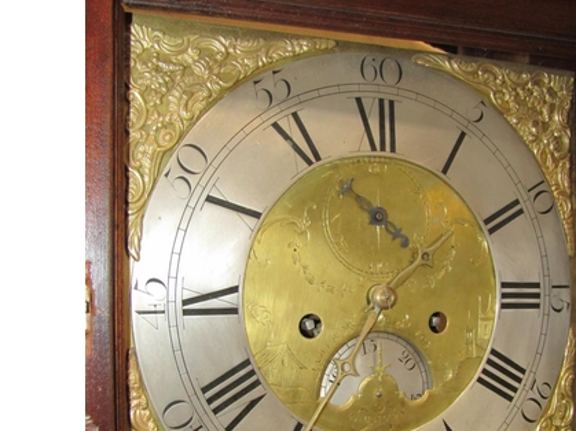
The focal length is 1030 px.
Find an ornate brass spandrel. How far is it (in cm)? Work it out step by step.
Pixel: (184, 91)
Endpoints: (129, 253), (234, 33)
Size in pixels = sqrt((234 - 129)**2 + (253 - 33)**2) = 244 px
True size ~ 14.0 cm
Distance = focal length * true size / size in pixels = 1030 * 14.0 / 244 = 59.1 cm
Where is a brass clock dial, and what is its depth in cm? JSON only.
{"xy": [351, 297], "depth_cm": 62.2}
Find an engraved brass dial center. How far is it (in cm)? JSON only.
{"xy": [362, 282], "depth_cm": 62.5}
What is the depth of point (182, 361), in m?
0.585
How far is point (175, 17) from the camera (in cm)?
58.5
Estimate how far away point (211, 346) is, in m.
0.591
